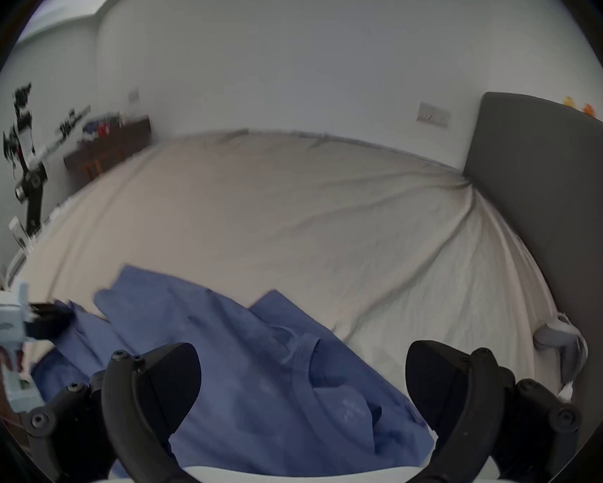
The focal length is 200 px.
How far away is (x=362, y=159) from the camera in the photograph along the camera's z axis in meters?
0.77

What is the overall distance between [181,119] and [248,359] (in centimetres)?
159.1

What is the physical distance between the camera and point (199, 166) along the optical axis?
0.67 meters

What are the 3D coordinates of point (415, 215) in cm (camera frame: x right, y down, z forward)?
(28.6, -6.7, 45.7)

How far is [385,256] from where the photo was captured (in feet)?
1.14

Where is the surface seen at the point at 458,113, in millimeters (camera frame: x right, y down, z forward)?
(797, -668, 690)

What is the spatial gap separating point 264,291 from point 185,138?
133.1cm

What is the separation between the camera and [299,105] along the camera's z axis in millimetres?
934

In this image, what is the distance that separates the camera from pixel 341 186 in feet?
1.80

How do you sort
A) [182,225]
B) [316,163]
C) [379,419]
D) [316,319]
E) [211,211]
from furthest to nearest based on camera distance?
1. [316,163]
2. [211,211]
3. [182,225]
4. [316,319]
5. [379,419]

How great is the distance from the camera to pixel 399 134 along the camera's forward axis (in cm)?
88.5

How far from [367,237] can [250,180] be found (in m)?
0.38

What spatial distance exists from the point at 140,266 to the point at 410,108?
47.63 inches

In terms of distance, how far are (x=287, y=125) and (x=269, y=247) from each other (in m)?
0.94

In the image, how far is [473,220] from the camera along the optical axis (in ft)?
1.55

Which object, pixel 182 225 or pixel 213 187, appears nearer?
pixel 182 225

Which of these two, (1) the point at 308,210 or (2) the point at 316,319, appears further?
(1) the point at 308,210

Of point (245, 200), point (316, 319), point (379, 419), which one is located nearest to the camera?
point (379, 419)

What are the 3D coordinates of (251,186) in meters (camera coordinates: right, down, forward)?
(-0.140, -0.154, 0.539)

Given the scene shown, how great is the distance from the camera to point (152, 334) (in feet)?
0.69

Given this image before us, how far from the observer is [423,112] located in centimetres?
76.9

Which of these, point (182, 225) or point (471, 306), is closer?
point (471, 306)

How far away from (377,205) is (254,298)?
372mm
